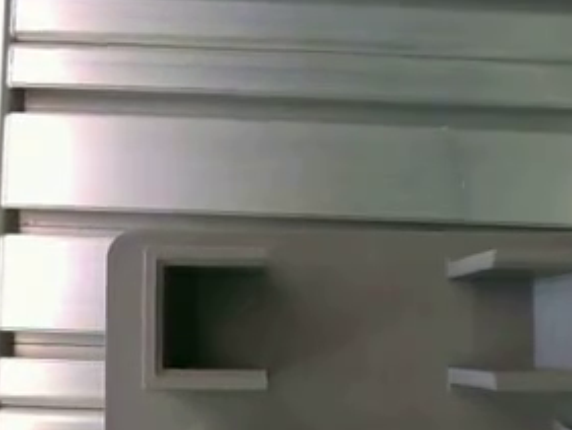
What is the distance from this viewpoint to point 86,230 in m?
0.26

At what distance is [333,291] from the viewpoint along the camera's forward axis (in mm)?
254

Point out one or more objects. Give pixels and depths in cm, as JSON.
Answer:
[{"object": "ribbed aluminium table", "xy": [408, 25], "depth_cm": 27.6}]

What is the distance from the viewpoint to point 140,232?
25.2 cm

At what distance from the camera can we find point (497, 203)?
26.9 cm

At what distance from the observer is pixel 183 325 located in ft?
0.81

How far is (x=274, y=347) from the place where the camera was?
24.9 cm

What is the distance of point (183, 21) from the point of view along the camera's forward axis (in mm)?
268

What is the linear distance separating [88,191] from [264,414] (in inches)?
3.58

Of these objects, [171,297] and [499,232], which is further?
[499,232]

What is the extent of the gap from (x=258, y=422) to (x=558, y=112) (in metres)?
0.14

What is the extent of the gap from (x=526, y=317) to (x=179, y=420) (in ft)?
0.37

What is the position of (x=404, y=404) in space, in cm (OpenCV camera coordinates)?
(3.7, 6.0, 25.1)

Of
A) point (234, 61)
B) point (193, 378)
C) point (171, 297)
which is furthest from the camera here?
point (234, 61)

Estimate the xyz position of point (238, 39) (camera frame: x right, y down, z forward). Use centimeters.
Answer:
(-1.6, -5.7, 26.9)

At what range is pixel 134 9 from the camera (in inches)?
10.50

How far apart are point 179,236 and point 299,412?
0.07 m

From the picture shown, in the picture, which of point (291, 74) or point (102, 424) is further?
point (291, 74)
